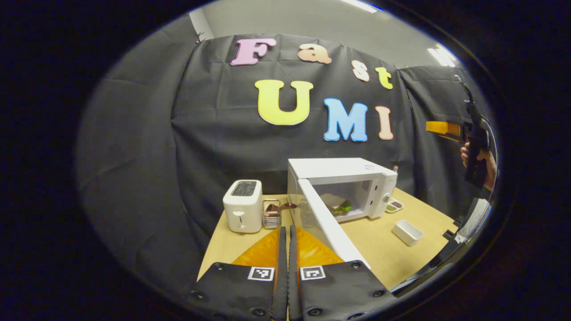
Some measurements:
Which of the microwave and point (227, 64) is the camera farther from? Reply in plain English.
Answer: Of the two, the microwave and point (227, 64), the farther is point (227, 64).
